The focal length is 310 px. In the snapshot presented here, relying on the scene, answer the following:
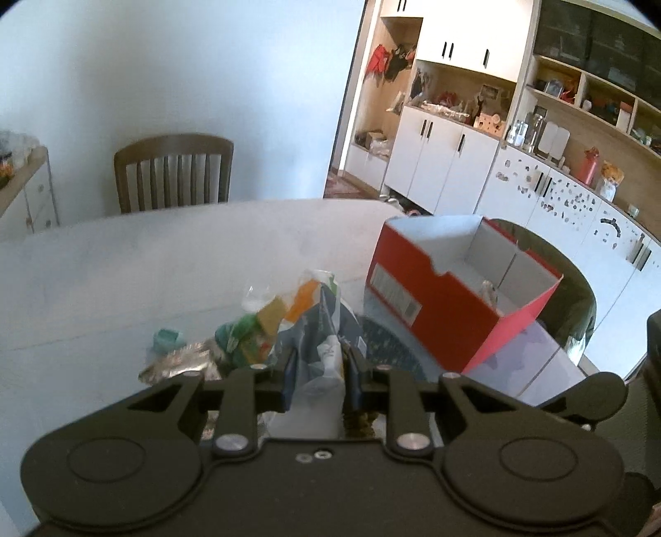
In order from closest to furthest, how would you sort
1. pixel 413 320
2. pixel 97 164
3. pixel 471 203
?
1. pixel 413 320
2. pixel 97 164
3. pixel 471 203

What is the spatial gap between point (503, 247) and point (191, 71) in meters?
1.156

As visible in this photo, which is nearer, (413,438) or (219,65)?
(413,438)

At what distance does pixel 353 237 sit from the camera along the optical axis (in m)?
0.587

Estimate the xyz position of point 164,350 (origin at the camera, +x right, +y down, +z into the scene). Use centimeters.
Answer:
(-17.2, 7.3, 29.3)

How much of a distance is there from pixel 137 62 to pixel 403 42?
2.777m

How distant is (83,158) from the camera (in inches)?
32.44

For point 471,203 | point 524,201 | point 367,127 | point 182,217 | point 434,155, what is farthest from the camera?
point 367,127

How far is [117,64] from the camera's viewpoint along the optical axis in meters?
0.691

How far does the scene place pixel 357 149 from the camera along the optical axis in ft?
9.763

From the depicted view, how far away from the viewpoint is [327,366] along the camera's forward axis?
135mm

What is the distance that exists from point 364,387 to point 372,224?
1.896 feet

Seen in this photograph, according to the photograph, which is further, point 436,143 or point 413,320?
point 436,143

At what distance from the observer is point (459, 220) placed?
20.39 inches

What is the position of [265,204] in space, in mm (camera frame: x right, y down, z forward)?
(-125, -163, 631)

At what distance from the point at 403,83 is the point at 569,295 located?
9.009 feet

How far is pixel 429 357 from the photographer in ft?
1.228

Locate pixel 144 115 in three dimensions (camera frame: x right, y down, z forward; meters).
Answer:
(-0.672, -0.617, 0.880)

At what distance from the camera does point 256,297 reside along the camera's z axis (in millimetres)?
404

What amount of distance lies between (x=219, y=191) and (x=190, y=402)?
45.93 inches

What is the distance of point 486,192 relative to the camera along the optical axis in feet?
6.284

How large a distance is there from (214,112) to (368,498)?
4.223 ft

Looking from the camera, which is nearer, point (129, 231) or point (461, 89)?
point (129, 231)
